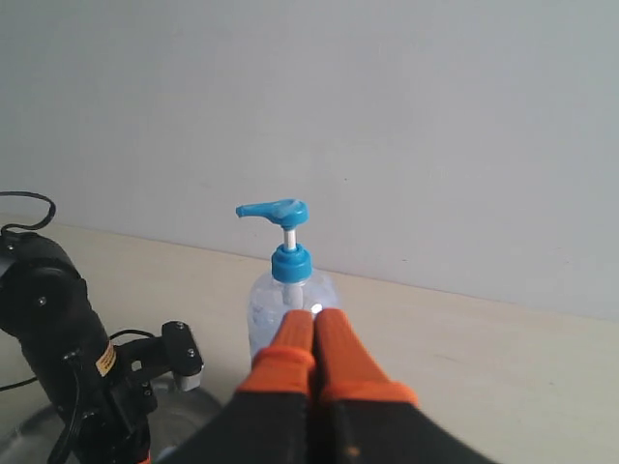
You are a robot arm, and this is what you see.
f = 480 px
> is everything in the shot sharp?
mostly, but the near gripper parts are blurry
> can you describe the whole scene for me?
a clear bottle with a blue pump top stands on a pale table in front of a plain light grey wall. to its left there's a black plush toy and a dark device with a cable, by a round grey dish. the orange-tipped fingers of a gripper reach in from the bottom.
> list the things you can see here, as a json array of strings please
["clear pump bottle with a blue top", "black plush toy", "black and grey device with a cable", "round grey dish", "table", "wall", "orange-tipped gripper fingers"]
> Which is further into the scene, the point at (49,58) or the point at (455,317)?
The point at (49,58).
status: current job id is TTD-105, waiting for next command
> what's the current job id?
the current job id is TTD-105.
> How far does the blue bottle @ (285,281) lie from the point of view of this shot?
Approximately 413 mm.
